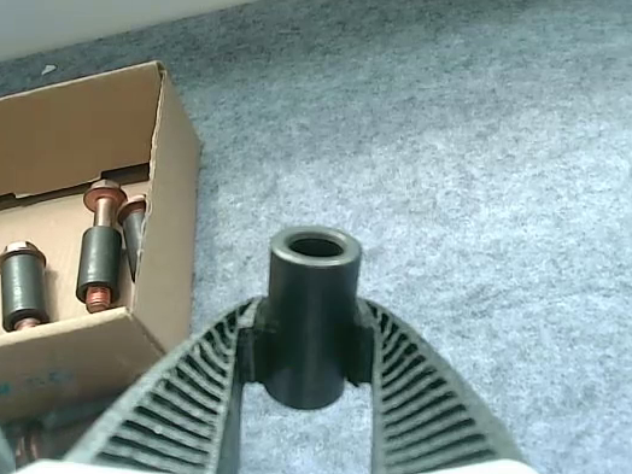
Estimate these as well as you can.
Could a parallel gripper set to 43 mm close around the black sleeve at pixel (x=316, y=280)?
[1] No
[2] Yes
2

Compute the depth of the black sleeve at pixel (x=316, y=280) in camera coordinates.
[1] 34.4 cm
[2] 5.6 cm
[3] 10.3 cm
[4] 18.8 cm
3

